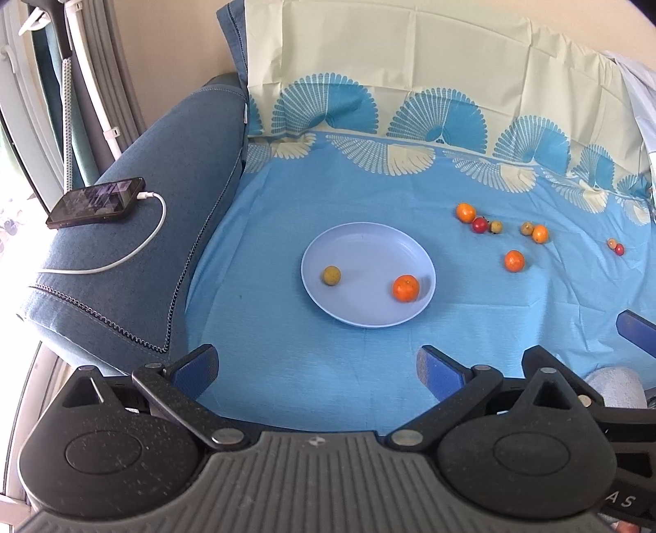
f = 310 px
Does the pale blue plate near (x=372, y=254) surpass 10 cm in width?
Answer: yes
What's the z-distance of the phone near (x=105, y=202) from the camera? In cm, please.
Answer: It's about 31.2 cm away.
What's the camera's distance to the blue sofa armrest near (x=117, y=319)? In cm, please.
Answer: That's 26.9 cm.
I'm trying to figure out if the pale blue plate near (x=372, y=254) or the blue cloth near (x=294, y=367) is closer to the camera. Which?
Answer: The blue cloth, it seems.
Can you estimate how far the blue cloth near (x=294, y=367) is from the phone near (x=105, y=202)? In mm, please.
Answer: It comes to 323 mm.
